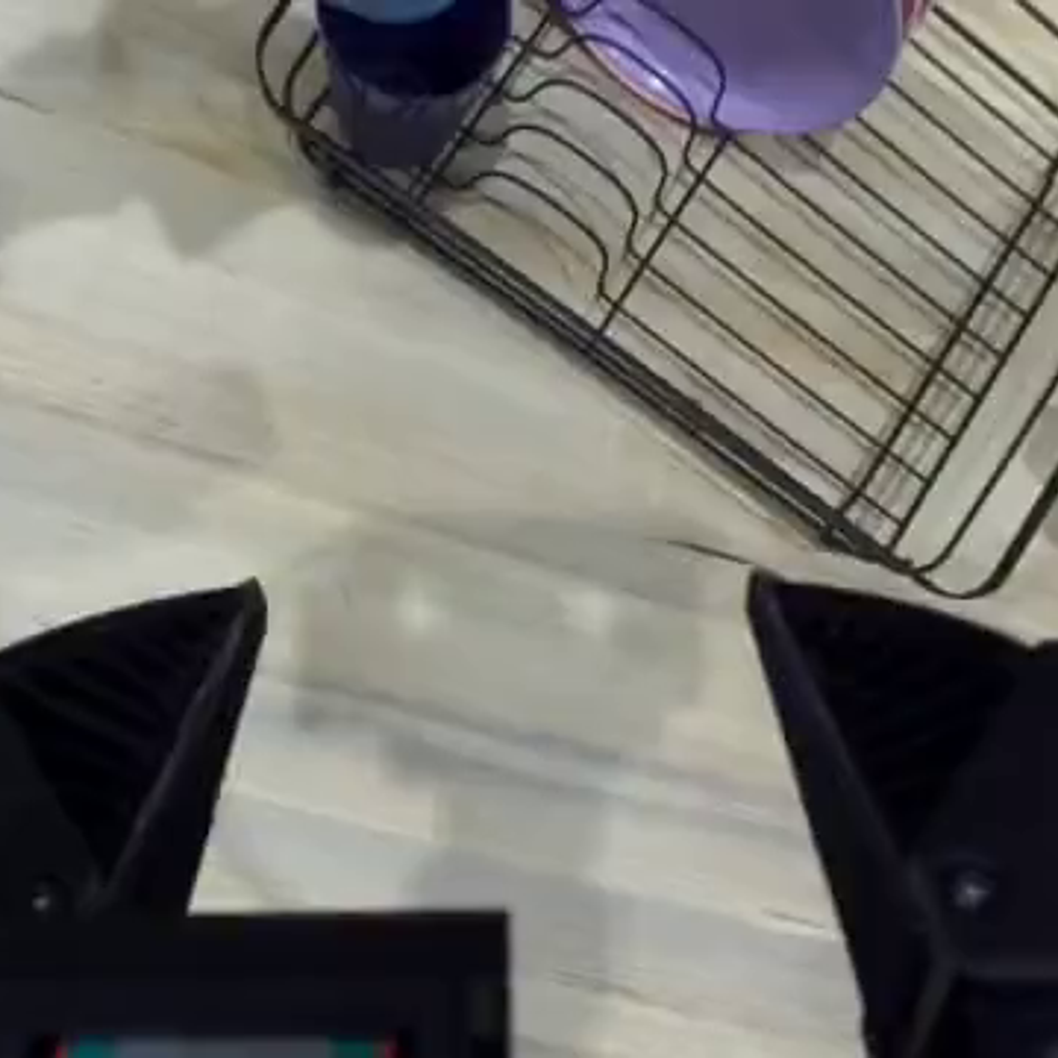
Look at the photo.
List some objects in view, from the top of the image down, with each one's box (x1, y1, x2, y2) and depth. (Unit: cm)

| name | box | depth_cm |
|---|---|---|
| purple bowl | [561, 0, 902, 135] | 51.7 |
| dark blue cup | [317, 0, 511, 168] | 48.7 |

